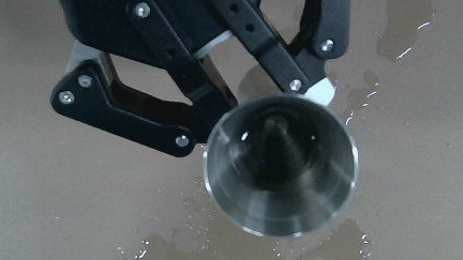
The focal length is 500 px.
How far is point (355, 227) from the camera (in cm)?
36.9
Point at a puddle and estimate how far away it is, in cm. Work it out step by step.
Position in the image: (409, 2)
Endpoints: (387, 12), (432, 21)
Size in pixels = sqrt((432 - 387)^2 + (21 - 12)^2) = 46 px
Physical size ≈ 3.2 cm
Depth = focal length * physical size / size in pixels = 500 * 3.2 / 46 = 34.8 cm
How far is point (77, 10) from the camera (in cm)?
17.8
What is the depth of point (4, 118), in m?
0.382
